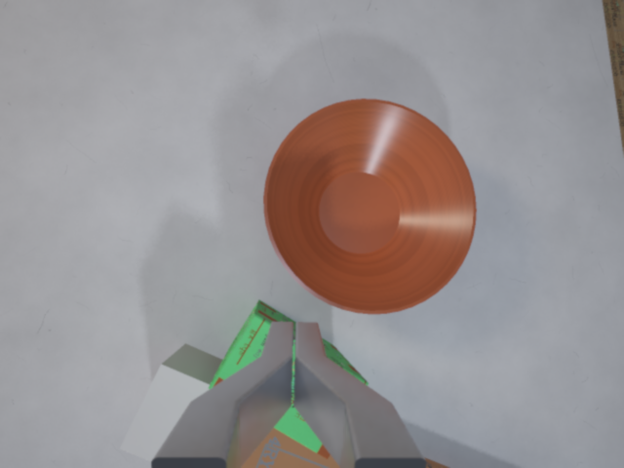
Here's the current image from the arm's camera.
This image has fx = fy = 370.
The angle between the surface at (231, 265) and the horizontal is 0°.
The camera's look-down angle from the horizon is 81°.
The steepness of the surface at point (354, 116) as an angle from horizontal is 45°.
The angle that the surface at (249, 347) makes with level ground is 0°.
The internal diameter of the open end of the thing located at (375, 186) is 14.8 centimeters.
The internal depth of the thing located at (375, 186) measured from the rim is 3.8 centimeters.
